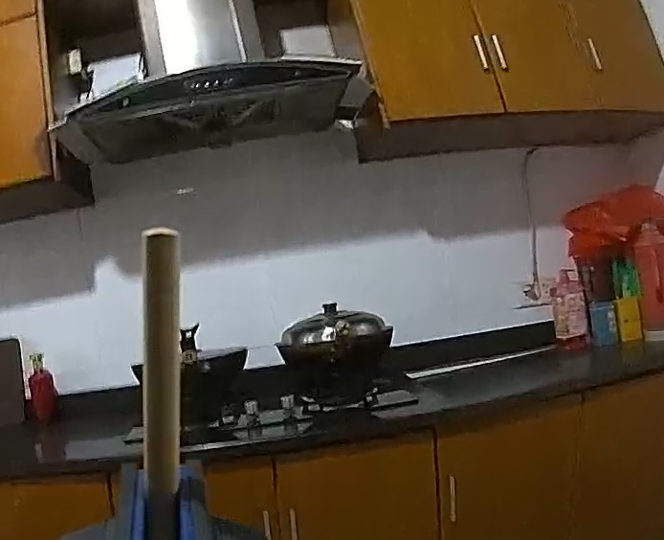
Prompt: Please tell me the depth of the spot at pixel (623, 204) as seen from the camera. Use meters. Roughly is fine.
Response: about 1.9 metres

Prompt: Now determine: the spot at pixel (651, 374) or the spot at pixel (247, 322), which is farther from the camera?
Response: the spot at pixel (247, 322)

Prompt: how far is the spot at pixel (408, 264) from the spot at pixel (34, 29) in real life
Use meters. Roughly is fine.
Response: about 1.4 metres

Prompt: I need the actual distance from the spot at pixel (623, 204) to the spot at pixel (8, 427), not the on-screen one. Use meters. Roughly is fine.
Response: about 2.2 metres

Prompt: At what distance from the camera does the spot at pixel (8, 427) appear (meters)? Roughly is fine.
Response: about 1.6 metres

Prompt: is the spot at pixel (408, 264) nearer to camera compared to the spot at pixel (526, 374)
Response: no

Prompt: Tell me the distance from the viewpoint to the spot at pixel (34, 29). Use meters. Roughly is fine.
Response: about 1.5 metres

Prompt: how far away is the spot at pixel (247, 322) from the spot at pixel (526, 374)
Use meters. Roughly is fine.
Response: about 0.9 metres

